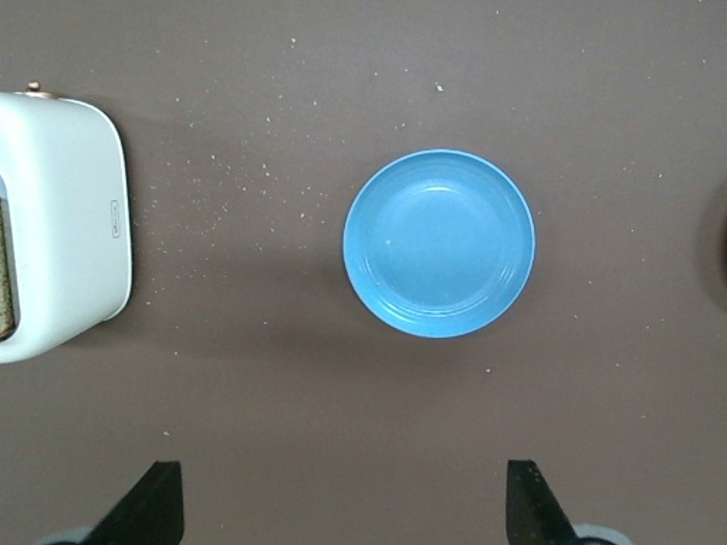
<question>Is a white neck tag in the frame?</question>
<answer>no</answer>
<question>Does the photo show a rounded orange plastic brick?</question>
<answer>no</answer>
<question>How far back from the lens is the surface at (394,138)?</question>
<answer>22.4 inches</answer>
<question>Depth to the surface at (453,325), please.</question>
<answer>23.2 inches</answer>
